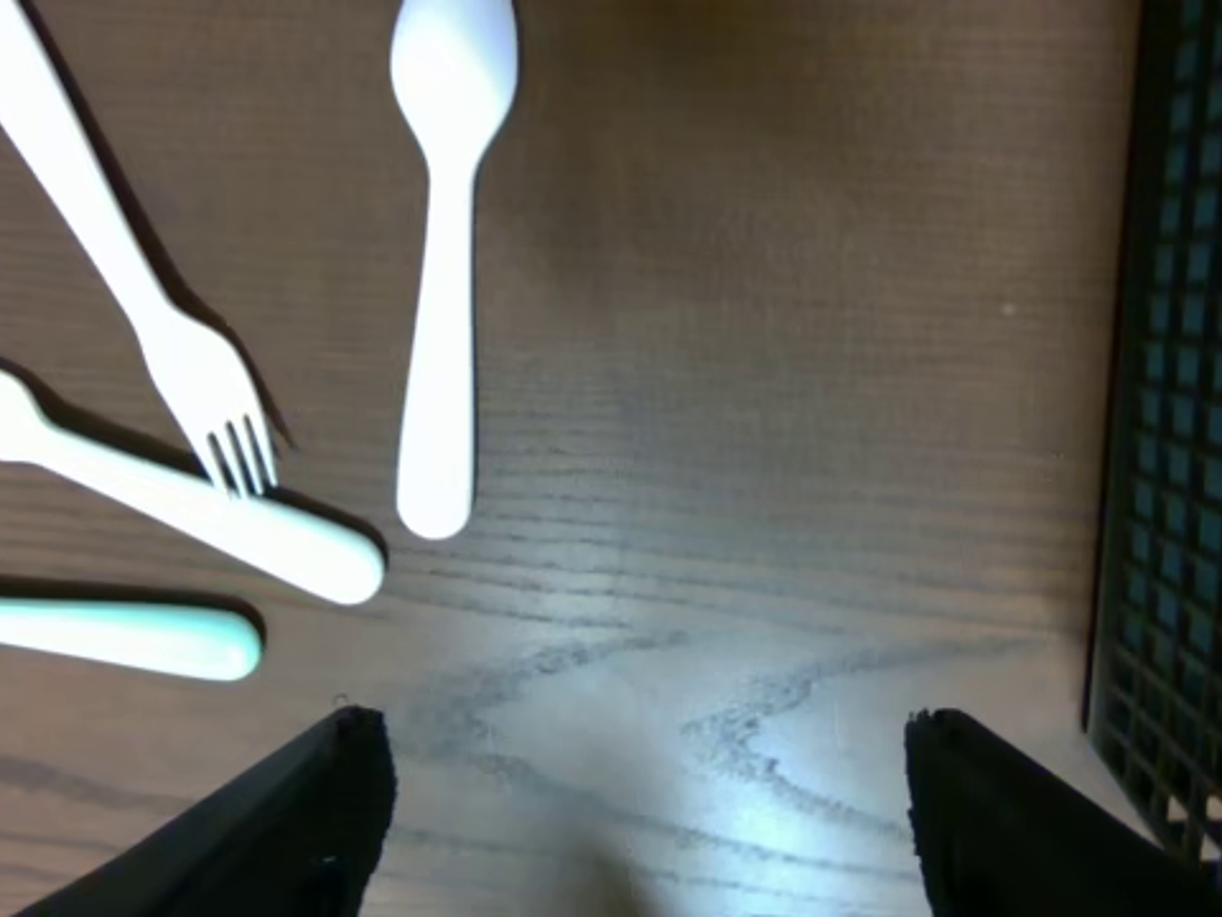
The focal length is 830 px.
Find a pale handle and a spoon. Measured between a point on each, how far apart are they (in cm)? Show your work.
Pale handle: pixel (439, 408), depth ≈ 23.9 cm
Spoon: pixel (161, 638), depth ≈ 24.9 cm
Difference across the image ≈ 11.1 cm
Depth difference = 24.9 - 23.9 = 1.0 cm
Total distance = √(difference across the image² + depth difference²) = √(11.1² + 1.0²) = 11.1 cm
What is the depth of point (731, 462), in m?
0.24
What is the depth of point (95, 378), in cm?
24.1
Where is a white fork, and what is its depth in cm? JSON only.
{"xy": [194, 365], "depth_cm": 23.4}
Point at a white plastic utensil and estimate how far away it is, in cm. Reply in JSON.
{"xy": [456, 72], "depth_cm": 21.6}
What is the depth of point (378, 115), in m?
0.23
